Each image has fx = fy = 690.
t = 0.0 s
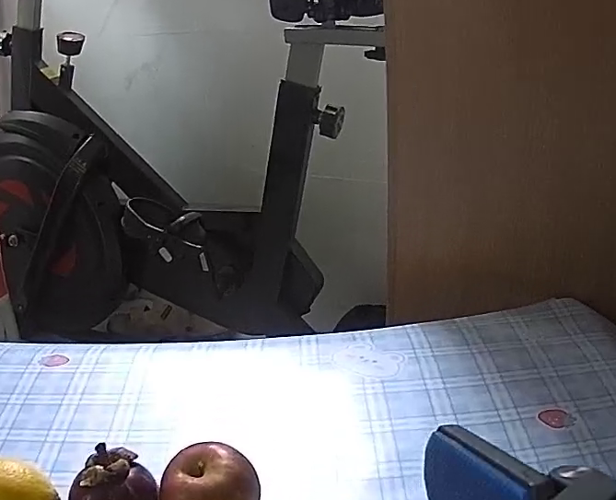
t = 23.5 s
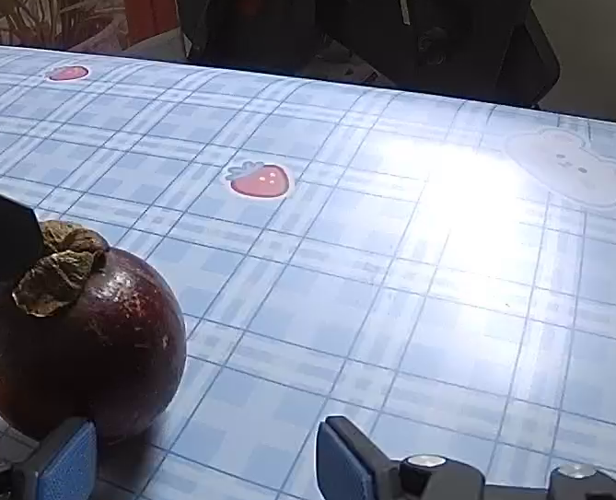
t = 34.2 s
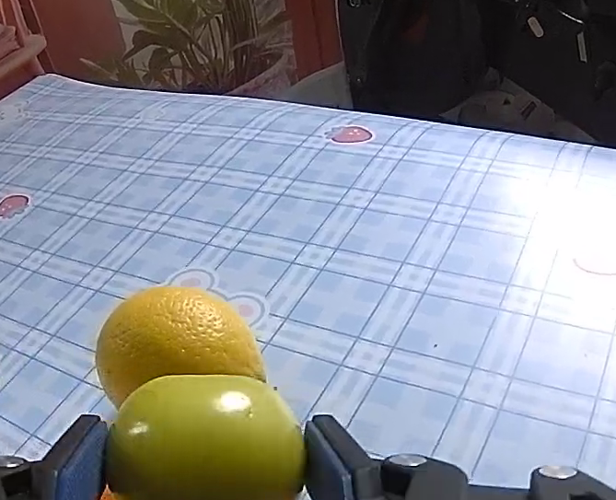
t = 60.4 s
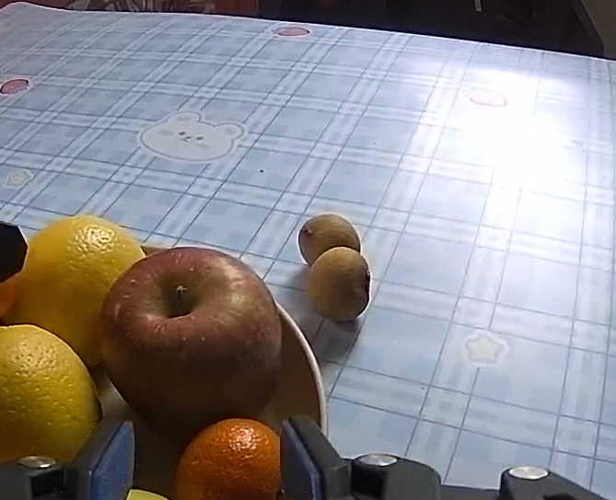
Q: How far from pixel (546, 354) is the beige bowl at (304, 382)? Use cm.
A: 10 cm
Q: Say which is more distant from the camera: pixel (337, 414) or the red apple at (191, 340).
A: pixel (337, 414)
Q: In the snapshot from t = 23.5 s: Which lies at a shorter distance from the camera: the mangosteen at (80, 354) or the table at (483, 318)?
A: the mangosteen
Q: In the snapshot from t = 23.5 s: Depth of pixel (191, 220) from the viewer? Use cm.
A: 27 cm
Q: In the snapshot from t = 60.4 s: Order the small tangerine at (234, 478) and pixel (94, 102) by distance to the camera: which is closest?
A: the small tangerine at (234, 478)
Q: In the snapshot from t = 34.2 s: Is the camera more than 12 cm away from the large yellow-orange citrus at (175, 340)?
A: yes
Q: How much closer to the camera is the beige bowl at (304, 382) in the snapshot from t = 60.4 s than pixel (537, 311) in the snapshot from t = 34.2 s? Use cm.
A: 5 cm
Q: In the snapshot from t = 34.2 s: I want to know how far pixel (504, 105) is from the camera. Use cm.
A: 119 cm
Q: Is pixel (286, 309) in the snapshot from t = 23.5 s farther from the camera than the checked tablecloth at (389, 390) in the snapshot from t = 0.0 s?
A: no
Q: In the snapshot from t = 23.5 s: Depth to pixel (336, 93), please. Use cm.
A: 35 cm
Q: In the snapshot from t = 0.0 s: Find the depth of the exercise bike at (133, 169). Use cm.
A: 121 cm
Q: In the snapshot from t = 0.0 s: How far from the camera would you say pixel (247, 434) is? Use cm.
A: 50 cm
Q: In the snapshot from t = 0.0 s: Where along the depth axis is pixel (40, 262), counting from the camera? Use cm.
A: 135 cm
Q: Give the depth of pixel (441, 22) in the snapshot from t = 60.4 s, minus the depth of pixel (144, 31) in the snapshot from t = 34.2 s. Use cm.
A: 18 cm
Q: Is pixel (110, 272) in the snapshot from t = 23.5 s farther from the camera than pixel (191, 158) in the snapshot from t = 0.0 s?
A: no
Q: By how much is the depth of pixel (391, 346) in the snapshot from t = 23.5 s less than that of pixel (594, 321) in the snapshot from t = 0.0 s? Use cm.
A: 42 cm
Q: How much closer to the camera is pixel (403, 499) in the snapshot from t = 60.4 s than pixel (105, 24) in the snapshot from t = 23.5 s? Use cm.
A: 95 cm
